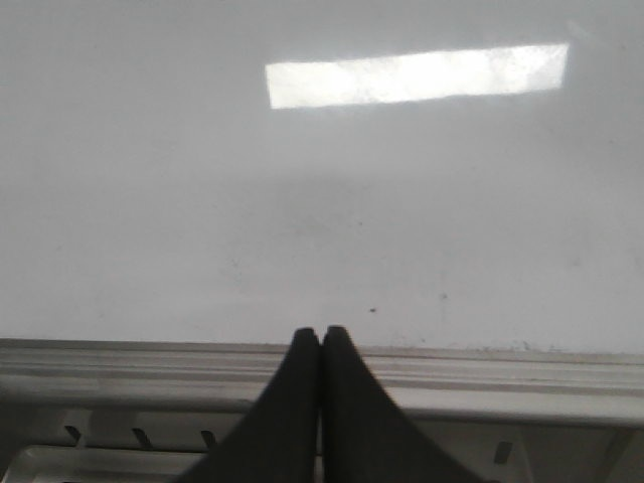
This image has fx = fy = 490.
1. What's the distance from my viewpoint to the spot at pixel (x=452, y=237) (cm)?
17.6 centimetres
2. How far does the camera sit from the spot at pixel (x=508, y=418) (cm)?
16.0 centimetres
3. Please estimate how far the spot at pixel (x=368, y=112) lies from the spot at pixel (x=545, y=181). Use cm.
6.8 centimetres
